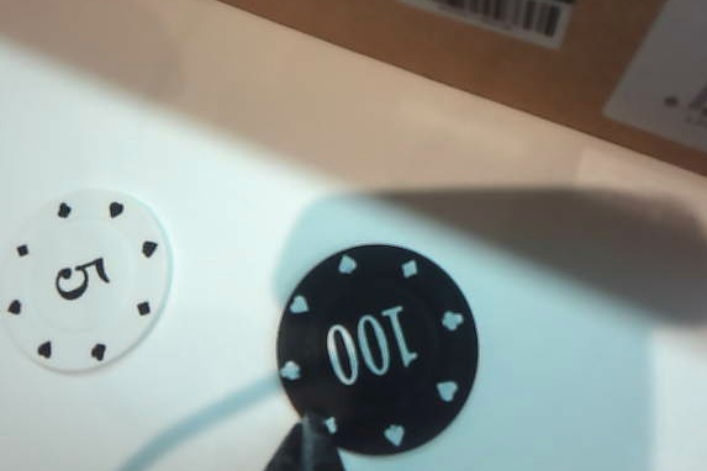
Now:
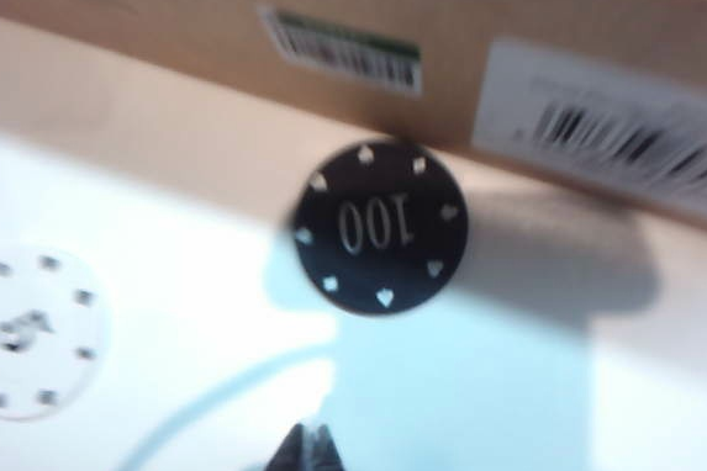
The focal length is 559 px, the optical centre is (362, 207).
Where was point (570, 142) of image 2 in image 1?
out of view
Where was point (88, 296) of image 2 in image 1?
[155, 248]
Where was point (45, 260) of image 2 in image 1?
[115, 207]
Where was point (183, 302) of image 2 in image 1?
[252, 265]
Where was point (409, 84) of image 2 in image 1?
[547, 34]
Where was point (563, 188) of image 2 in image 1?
[696, 179]
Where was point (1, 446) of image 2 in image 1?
[47, 398]
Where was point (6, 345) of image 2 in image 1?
[63, 291]
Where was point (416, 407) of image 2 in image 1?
[502, 409]
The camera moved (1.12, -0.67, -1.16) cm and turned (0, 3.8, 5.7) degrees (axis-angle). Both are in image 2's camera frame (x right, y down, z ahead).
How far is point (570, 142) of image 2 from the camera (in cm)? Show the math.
In image 1: out of view, so can't triangulate
Depth by eye ≈ 9.7 cm
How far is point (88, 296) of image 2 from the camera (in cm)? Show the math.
In image 1: (155, 248)
Lens distortion: small
Without the rotation = (155, 248) rotated by (0, -3.8, -5.7) degrees = (117, 272)
Disparity in x = 117 - 88 = 29 px
Pixels from centre = 117 - 362 = -245 px
Depth = (focal length * move right - pixels from centre * move ahead) / disparity = (559 * 1.12 - (-245) * (-1.16)) / 29 = (626.08 - 284.2) / 29 = 341.88 / 29 = 11.8 cm
